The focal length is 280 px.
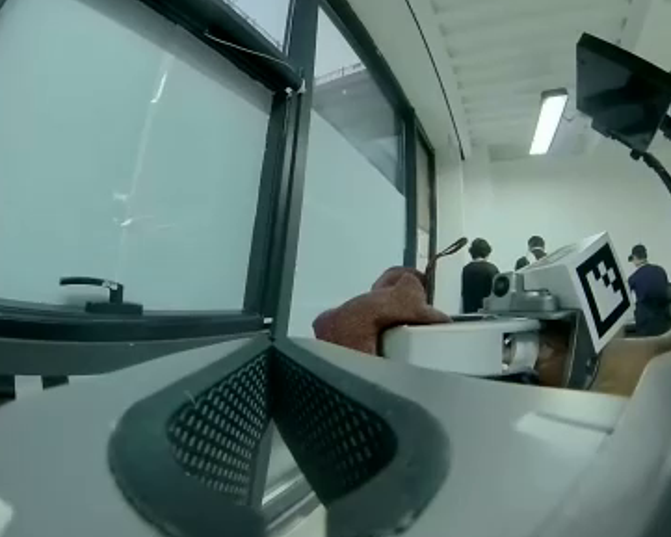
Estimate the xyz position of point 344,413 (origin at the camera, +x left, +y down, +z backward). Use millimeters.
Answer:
(-4, 42, -82)

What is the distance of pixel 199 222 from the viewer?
66.2 cm

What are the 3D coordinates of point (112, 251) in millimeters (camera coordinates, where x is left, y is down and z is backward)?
(459, -15, -472)

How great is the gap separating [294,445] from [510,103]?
11.315 feet

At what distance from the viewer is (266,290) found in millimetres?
826

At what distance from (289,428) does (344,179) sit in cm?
138.0

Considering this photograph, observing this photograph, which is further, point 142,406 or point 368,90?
point 368,90

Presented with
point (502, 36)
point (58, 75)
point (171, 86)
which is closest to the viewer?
point (58, 75)

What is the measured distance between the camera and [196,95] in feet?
1.917

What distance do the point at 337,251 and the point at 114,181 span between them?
1020 mm

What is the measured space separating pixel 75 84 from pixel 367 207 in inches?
59.15

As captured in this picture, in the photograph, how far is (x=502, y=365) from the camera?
18.1 cm

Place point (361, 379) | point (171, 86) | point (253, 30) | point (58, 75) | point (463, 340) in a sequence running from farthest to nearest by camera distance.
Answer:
point (253, 30), point (171, 86), point (58, 75), point (463, 340), point (361, 379)

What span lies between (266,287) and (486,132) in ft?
11.524

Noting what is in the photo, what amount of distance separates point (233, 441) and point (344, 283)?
135.3cm

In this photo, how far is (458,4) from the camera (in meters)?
1.333

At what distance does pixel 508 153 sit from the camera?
11.421 ft

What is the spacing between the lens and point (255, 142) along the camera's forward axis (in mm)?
802

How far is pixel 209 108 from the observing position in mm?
630

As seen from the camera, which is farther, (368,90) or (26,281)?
(368,90)

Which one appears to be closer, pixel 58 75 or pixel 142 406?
pixel 142 406

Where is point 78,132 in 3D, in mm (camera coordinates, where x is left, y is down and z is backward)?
(501, -250, -362)

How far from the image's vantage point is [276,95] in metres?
0.839
